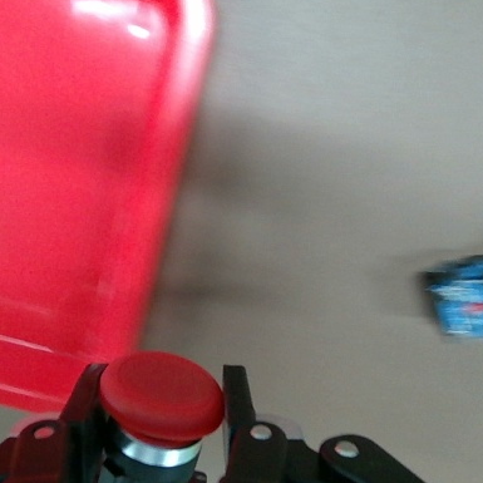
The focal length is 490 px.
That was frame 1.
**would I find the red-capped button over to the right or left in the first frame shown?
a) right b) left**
b

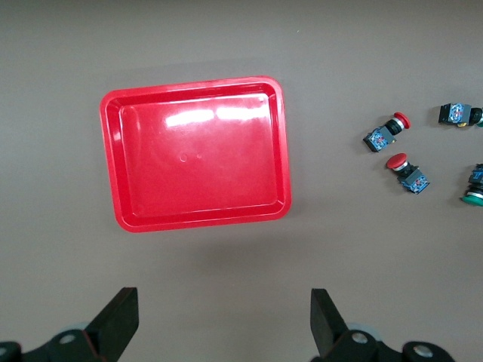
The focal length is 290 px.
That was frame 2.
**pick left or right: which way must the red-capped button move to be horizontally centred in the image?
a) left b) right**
a

